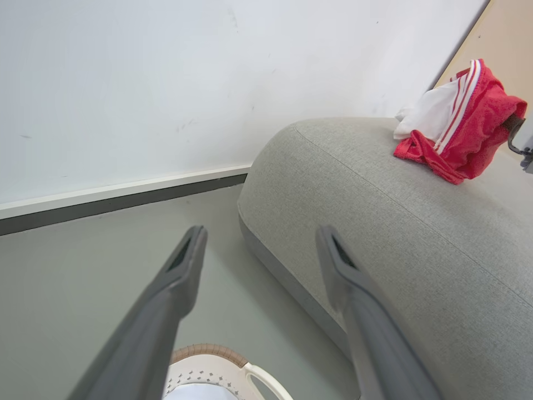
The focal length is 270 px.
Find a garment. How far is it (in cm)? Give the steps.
Pixel: (452, 134)
Endpoints: (424, 94), (491, 159)
Span in pixels = √((491 - 424)² + (159 - 94)²) = 93 px
True span ≈ 13.9 cm
Distance = focal length · true span / span in pixels = 270 · 13.9 / 93 = 40.4 cm
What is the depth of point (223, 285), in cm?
57.6
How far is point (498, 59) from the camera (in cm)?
116.7
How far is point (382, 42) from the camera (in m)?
0.89
